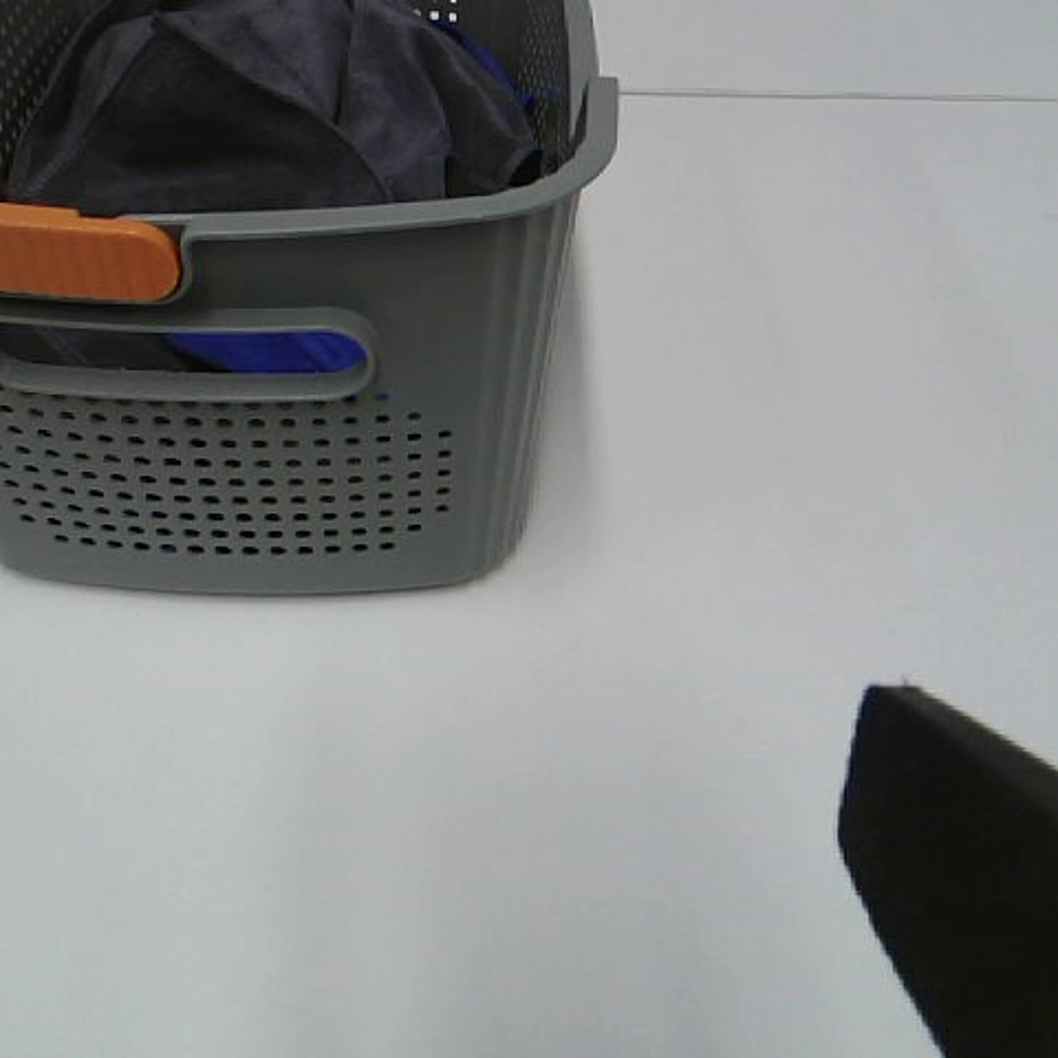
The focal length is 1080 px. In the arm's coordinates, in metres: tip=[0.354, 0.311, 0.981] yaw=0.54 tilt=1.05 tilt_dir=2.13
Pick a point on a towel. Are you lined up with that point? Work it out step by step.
Towel: pixel (245, 109)
Where the gripper would land if lowered straight down: below the picture
Gap right in the picture ≈ -0.071 m
Gap up in the picture ≈ 0.356 m
Picture right, in the arm's axes = (cos(yaw), sin(yaw)) = (cos(0.54), sin(0.54)) = (0.858, 0.514)
Picture up, in the arm's axes = (-sin(yaw), cos(yaw)) = (-0.514, 0.858)
Move = gap right × picture right + gap up × picture up = -0.071 × (0.858, 0.514) + 0.356 × (-0.514, 0.858) = (-0.244, 0.269) m
New position = tip + move = (0.354, 0.311) + (-0.244, 0.269) = (0.110, 0.580) m
Distance to move = √((-0.244)² + 0.269²) = 0.363 m
Lined up (within 0.02 m)? 0.363 ≥ 0.02, so no
